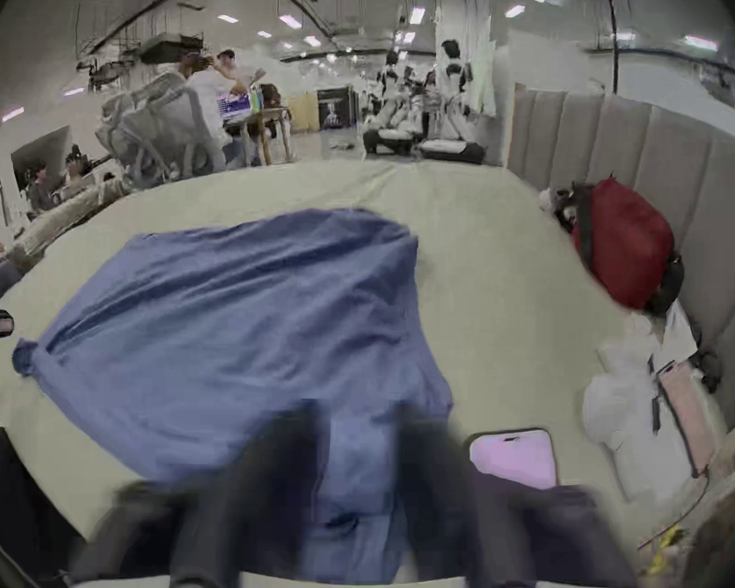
Q1. For pixel (506, 106) and pixel (324, 335), which is farther from the camera?
A1. pixel (506, 106)

Q2. I need to know which is nearer the camera, pixel (227, 315) or pixel (543, 119).
A2. pixel (227, 315)

Q3. Depth reading at pixel (324, 367), in millimetres?
A3. roughly 225 mm

Q4. Kindly provide the distance between pixel (227, 315) and pixel (270, 210). Use millimetres.
A4. roughly 327 mm

Q5. I want to know how far pixel (270, 210) is from the camera. Use millimetres.
A5. roughly 523 mm

Q6. Distance from pixel (543, 119) to pixel (324, 335), in millimetres?
A6. roughly 899 mm

Q7. Find the depth of pixel (463, 144). Use millimetres.
A7. roughly 2373 mm

